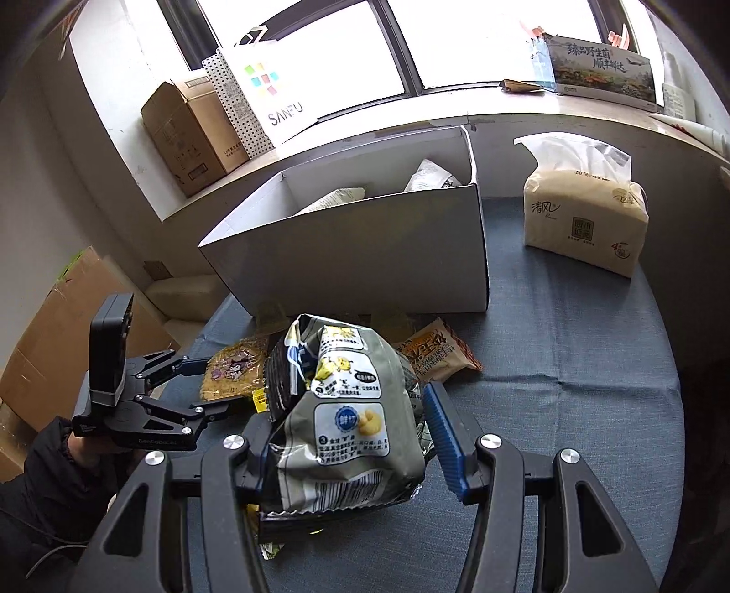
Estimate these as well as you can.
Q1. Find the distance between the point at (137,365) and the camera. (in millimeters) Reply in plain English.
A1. It's 220 mm away.

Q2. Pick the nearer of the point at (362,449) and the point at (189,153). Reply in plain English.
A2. The nearer one is the point at (362,449).

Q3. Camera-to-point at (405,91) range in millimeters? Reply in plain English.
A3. I'd estimate 687 mm.

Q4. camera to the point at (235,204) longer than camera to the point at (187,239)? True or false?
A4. False.

